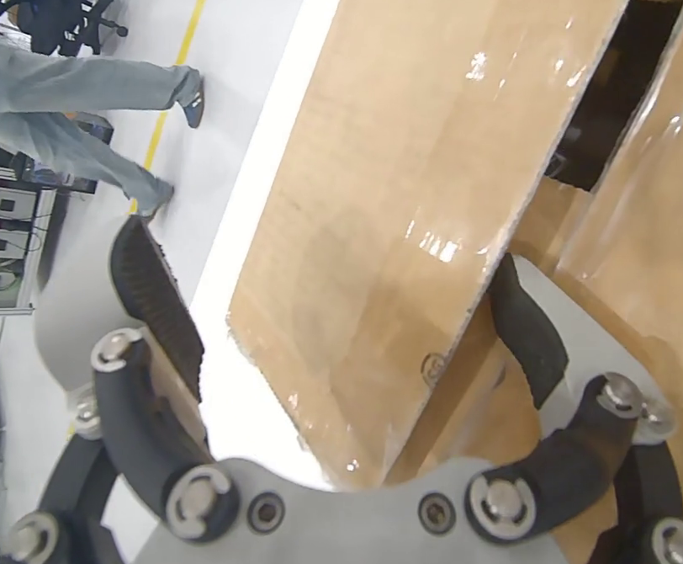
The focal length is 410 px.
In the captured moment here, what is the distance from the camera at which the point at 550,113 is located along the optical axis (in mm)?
99

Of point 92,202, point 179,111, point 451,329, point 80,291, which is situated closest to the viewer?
point 80,291

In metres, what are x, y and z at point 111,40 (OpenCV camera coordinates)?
(-1.505, -1.555, 2.420)

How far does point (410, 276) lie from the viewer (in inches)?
5.13

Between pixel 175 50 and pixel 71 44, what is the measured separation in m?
1.35

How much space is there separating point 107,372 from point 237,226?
39.3 centimetres

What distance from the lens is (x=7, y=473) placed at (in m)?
3.67

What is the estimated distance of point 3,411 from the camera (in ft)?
12.46

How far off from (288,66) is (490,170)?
35.5 cm

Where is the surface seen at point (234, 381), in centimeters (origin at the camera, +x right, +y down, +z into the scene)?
(-11.8, 10.9, 45.8)

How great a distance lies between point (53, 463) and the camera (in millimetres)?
2819

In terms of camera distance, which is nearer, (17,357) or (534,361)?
(534,361)

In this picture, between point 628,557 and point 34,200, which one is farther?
point 34,200

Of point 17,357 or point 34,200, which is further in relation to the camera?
point 17,357

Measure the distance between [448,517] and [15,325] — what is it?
177.72 inches

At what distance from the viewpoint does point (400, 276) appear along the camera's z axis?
0.13 meters

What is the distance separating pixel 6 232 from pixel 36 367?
1.05 m

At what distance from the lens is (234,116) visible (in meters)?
1.53

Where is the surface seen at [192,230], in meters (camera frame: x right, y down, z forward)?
(-0.640, -0.222, 1.721)

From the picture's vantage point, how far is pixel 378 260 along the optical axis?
140mm

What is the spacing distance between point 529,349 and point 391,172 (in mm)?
72

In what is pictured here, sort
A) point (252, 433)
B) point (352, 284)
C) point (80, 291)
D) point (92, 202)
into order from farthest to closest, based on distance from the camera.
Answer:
point (92, 202), point (252, 433), point (352, 284), point (80, 291)

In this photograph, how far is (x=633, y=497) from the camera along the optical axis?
0.08m
